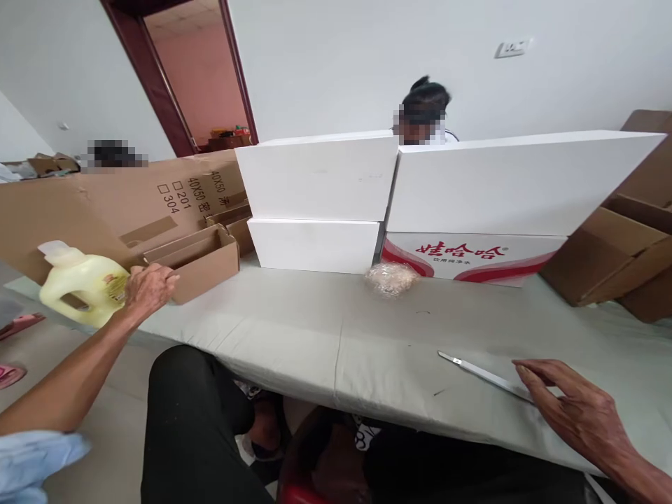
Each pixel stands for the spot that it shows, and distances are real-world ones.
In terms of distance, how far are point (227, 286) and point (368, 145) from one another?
0.578 metres

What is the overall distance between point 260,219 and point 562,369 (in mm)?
649

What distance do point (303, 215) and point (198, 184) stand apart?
399 millimetres

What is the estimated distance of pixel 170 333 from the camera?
1.504 feet

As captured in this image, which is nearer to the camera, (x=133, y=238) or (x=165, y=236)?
(x=133, y=238)

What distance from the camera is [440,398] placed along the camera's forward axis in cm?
39.9

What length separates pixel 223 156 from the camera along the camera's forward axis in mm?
691

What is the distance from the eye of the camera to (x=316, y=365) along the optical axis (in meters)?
0.430

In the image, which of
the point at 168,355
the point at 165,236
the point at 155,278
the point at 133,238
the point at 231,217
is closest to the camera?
the point at 155,278

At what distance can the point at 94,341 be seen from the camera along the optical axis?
10.42 inches

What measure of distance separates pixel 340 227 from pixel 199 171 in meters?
0.504

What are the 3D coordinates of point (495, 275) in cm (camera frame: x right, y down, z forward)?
(39.6, 7.9, 65.1)

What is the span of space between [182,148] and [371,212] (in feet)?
7.554

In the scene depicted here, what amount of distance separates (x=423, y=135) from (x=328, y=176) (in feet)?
2.869

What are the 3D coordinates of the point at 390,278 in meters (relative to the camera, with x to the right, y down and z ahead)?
(0.132, 0.089, 0.595)

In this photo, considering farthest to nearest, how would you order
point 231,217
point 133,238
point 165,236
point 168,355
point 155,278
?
point 231,217 → point 165,236 → point 133,238 → point 168,355 → point 155,278

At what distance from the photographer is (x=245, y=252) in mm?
785

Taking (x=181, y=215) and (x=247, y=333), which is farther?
(x=181, y=215)

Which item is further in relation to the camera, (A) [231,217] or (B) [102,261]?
(A) [231,217]

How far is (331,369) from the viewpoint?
1.397 ft

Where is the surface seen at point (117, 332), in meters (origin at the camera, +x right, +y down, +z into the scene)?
(-0.332, 0.163, 0.280)

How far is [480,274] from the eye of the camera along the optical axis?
2.147 feet

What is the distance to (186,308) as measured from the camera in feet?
1.698
